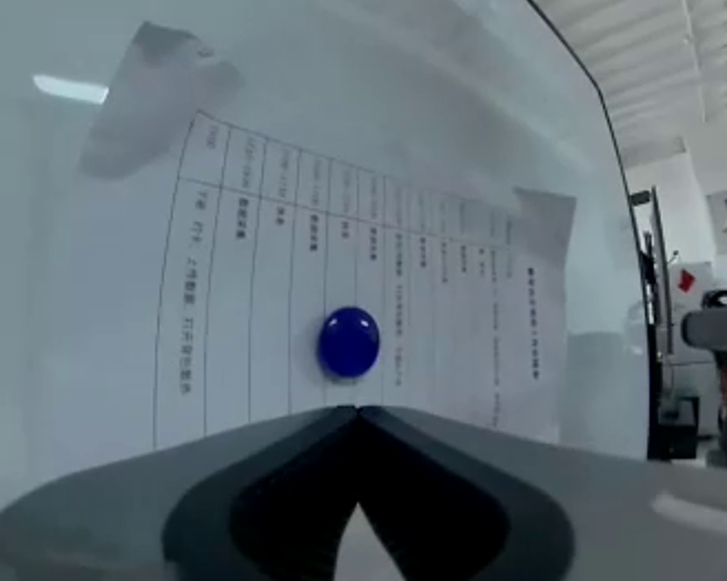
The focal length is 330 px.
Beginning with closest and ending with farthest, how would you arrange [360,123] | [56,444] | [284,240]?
[56,444]
[284,240]
[360,123]

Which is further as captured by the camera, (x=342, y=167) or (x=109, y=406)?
(x=342, y=167)

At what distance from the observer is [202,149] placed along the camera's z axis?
0.105m

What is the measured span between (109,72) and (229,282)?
87 mm

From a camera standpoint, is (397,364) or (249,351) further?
(397,364)

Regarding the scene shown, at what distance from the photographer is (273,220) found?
0.122 m

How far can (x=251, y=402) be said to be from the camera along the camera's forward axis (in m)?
0.115

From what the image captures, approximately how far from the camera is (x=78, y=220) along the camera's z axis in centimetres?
8.0

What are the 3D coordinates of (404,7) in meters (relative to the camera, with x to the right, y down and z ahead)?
(0.033, -0.200, 0.186)

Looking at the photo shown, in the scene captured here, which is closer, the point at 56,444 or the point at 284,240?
the point at 56,444

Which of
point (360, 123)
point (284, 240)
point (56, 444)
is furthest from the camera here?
point (360, 123)

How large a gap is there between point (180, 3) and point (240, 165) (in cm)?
7.8

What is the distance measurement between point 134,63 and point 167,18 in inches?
1.06

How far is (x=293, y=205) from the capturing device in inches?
5.06

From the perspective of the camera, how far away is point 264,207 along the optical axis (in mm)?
120

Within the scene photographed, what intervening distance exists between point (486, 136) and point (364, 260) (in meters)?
0.159

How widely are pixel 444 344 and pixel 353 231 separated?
0.079 meters

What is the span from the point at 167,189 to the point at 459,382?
0.555ft

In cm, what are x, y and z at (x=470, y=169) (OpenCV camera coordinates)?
(7.3, -7.9, 21.0)

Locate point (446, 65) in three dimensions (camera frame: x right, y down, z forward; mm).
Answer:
(64, -163, 208)

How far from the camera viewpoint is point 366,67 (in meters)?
0.159

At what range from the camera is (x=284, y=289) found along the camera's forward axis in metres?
0.125

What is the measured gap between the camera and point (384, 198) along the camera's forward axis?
16.0 centimetres
